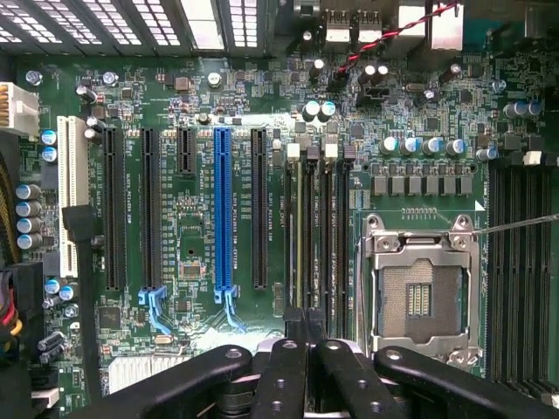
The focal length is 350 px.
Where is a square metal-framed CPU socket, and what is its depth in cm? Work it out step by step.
Position in the image: (424, 288)
Opposite edges: (369, 292), (479, 290)
Span in the image = √((479 - 369)² + (292 - 290)²) = 110 px
Physical span ≈ 6.9 cm
Distance from the camera = focal length · physical span / span in the image = 350 · 6.9 / 110 = 22.0 cm
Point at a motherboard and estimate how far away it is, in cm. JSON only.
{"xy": [253, 189], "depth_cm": 19.7}
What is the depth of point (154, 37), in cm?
17.5
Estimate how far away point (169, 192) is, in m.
0.20
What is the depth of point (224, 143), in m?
0.19
